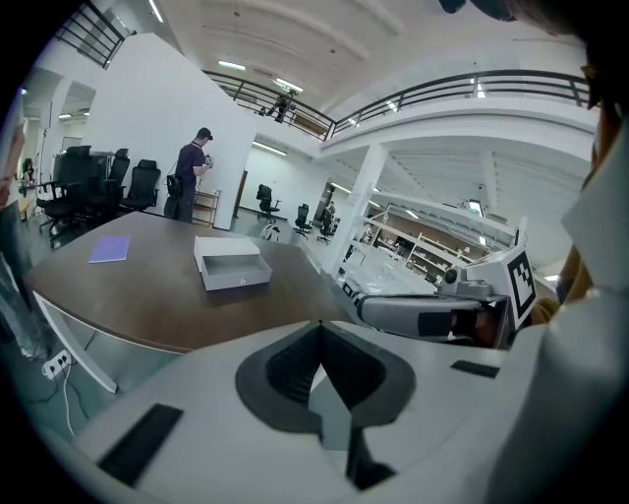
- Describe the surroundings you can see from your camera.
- You are in a large, bright indoor space with white walls, ceiling lights and an upper level with dark railings. A brown-topped table with a few items on it stands ahead of you, and a person in a dark cap and dark shirt is standing beyond it. Black office chairs are spread around the background, and shelving is visible to the right.
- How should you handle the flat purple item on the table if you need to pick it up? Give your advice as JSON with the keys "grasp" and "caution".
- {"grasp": "Slide it gently until one side overhangs the table edge, then pinch that side between your fingers", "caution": "Use light force so it does not bend or crease, and do not let it fall off the table"}
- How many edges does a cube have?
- A cube has twelve edges.
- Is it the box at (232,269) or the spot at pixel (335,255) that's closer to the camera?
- the box at (232,269)
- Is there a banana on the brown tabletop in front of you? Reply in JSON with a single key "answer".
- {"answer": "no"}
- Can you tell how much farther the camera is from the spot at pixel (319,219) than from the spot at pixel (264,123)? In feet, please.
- 10.3 ft
